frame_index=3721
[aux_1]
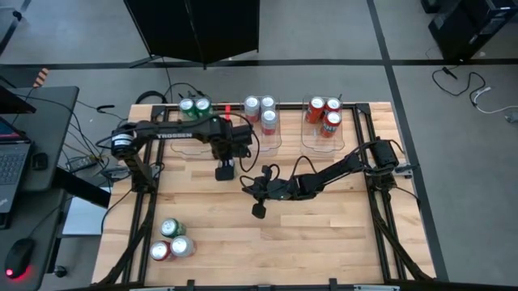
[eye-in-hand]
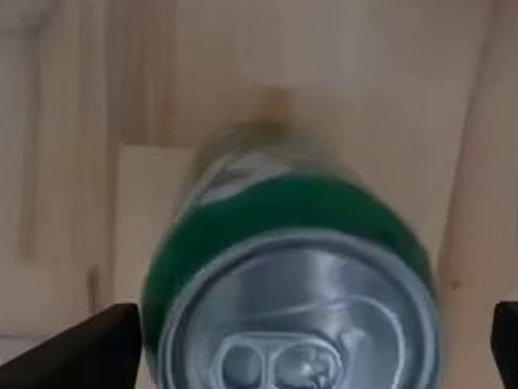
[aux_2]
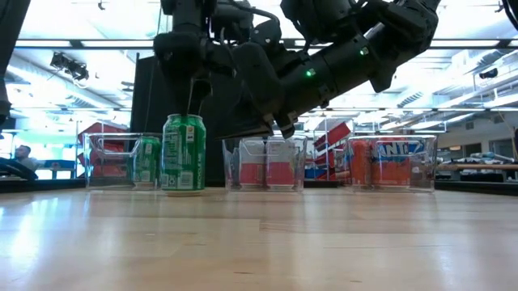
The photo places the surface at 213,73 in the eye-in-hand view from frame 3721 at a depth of 0.21 m.
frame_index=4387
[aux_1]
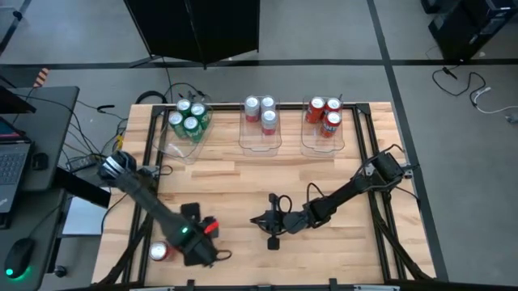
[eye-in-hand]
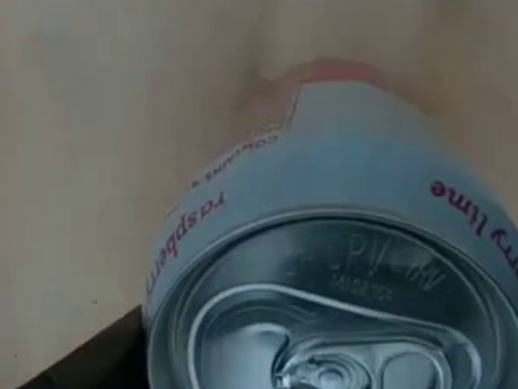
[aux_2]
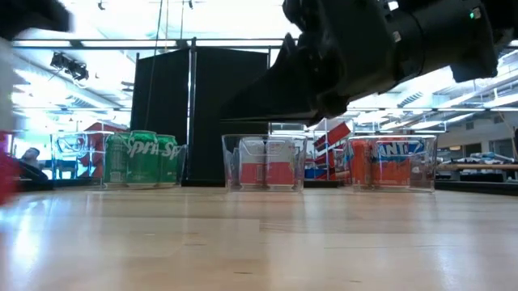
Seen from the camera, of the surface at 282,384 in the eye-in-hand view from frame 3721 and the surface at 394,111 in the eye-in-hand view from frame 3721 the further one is the surface at 394,111 in the eye-in-hand view from frame 3721.
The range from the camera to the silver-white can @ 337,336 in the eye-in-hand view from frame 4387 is 0.08 m.
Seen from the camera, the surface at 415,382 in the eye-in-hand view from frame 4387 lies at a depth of 0.08 m.
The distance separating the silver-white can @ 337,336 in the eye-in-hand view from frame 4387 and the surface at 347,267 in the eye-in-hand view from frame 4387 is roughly 0.01 m.
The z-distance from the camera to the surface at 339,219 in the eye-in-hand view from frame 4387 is 0.08 m.
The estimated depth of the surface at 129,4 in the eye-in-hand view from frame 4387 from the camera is 0.19 m.
